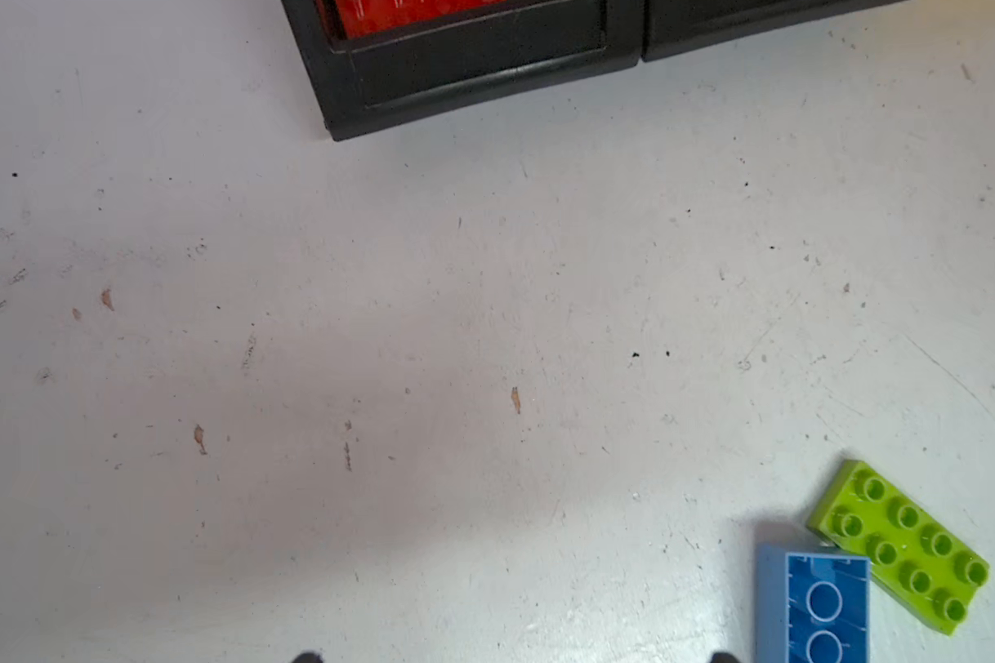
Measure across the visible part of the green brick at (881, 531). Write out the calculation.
Physical size ≈ 6.7 cm
Opposite edges: (828, 488), (970, 604)
Apparent size = √((970 − 828)² + (604 − 488)²) = 183 px
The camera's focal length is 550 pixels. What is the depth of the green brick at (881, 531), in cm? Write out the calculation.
Depth = focal length × physical size ÷ apparent size = 550 × 6.7 ÷ 183 = 20.1 cm
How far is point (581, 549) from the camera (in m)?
0.21
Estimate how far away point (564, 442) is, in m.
0.22
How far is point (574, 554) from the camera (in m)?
0.21
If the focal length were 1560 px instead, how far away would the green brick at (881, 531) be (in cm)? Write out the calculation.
Depth = focal length × physical size ÷ apparent size = 1560 × 6.7 ÷ 183 = 57.1 cm
